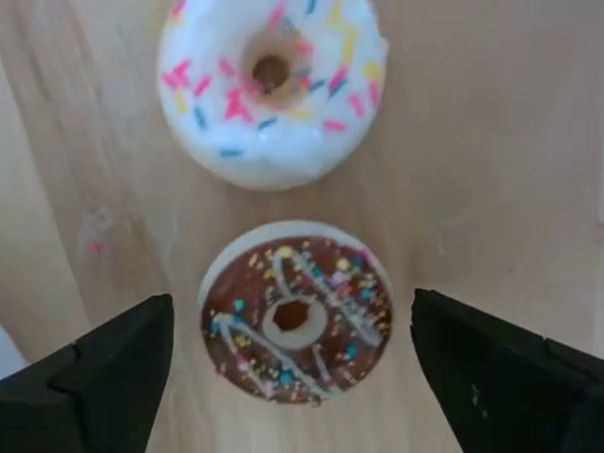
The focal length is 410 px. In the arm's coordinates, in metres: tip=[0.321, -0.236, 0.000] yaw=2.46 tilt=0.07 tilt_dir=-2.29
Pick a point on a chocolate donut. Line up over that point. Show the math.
Chocolate donut: at (296, 312)
Where the gripper would land: (290, 301)
Error right in the image: about 0.000 m
Error up in the image: about 0.003 m
Image right, in the arm's axes = (cos(yaw), sin(yaw)) = (cos(2.46), sin(2.46)) = (-0.777, 0.630)
Image up, in the arm's axes = (-sin(yaw), cos(yaw)) = (-0.630, -0.777)
Move = error right * image right + error up * image up = 0.000 * (-0.777, 0.630) + 0.003 * (-0.630, -0.777) = (-0.002, -0.002) m
Goal = tip + move = (0.321, -0.236) + (-0.002, -0.002) = (0.319, -0.238) m
Distance to move = sqrt((-0.002)^2 + (-0.002)^2) = 0.003 m
Lined up already (within 0.02 m)? 0.003 < 0.02, so yes
